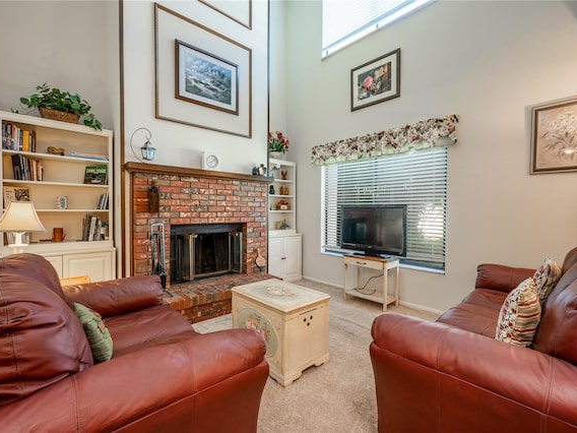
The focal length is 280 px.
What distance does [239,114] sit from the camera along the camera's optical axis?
12.6 feet

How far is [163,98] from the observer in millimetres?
3223

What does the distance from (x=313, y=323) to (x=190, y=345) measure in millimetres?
1165

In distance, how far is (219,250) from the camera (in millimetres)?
3784

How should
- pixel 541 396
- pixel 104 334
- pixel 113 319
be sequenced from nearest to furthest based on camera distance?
1. pixel 541 396
2. pixel 104 334
3. pixel 113 319

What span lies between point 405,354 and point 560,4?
3.25 meters

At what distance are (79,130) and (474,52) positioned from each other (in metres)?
4.17

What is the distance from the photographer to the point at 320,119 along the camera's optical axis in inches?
172

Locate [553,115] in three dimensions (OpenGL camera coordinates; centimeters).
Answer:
(230, 88, -235)

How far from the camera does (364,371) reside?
1.98 metres

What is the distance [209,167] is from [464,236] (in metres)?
3.03

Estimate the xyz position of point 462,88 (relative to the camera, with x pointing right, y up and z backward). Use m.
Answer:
(1.84, 1.35, -2.90)

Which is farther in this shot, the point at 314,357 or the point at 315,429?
the point at 314,357

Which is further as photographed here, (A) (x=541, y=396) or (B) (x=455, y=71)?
(B) (x=455, y=71)

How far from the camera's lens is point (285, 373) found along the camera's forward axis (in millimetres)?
1843

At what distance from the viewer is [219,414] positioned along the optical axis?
1.00 meters

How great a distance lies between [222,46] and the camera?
3.67 metres

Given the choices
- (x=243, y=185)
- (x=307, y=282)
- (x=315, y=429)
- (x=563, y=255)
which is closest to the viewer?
(x=315, y=429)

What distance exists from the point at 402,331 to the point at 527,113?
2.61 m

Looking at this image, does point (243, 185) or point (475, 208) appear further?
point (243, 185)

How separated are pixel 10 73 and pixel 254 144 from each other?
261 centimetres

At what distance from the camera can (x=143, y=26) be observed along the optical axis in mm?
3088

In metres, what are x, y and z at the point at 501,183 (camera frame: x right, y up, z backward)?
(2.09, 0.32, -2.67)
